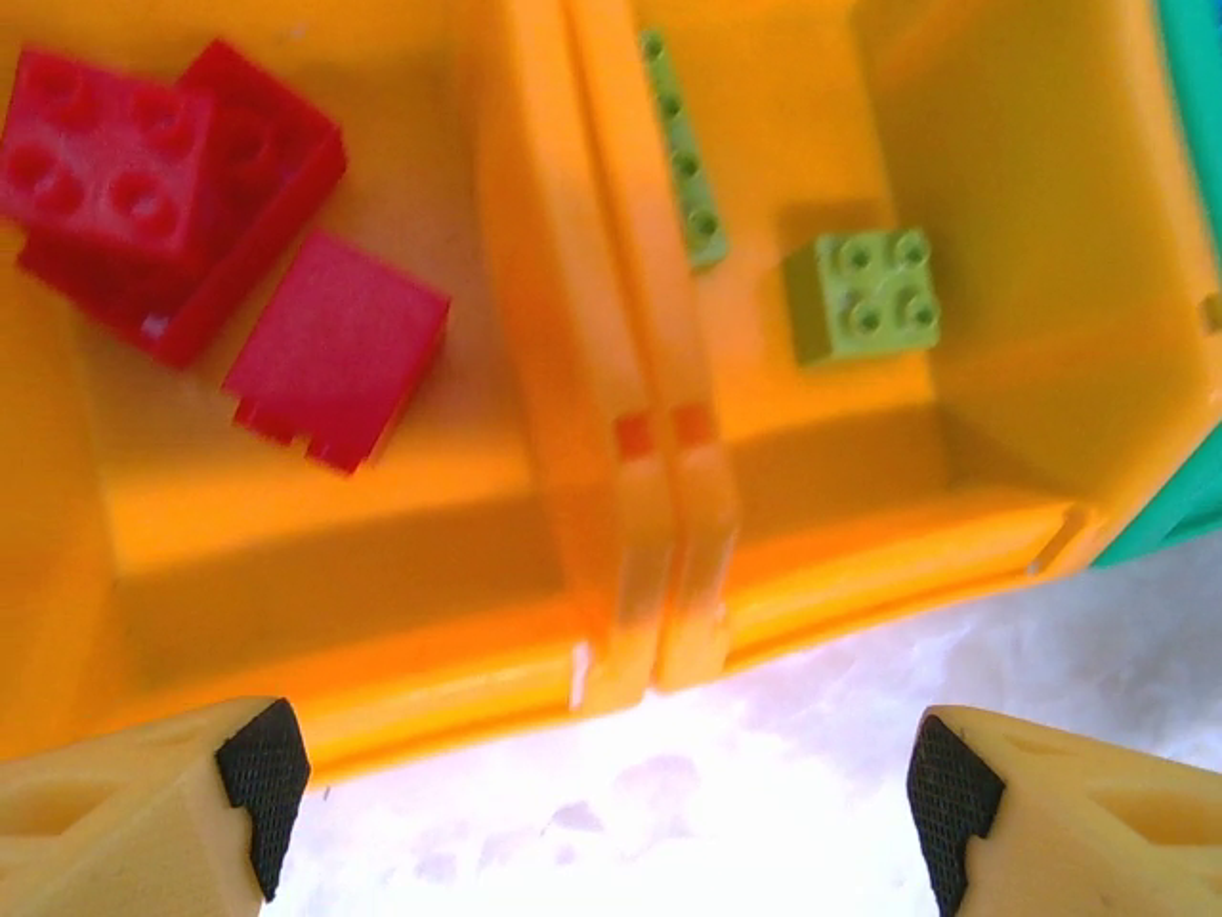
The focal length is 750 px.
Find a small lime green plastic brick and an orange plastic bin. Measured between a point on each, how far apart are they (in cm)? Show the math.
Small lime green plastic brick: at (863, 300), depth ≈ 19.3 cm
Orange plastic bin: at (974, 467), depth ≈ 21.0 cm
Gap across the image ≈ 5.7 cm
Depth gap = 21.0 − 19.3 = 1.7 cm
Straight-line distance = √(gap across the image² + depth gap²) = √(5.7² + 1.7²) = 5.9 cm
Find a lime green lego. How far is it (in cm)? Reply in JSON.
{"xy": [701, 220], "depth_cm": 19.4}
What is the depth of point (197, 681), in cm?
17.0
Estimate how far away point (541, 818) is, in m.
0.191
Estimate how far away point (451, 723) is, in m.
0.153
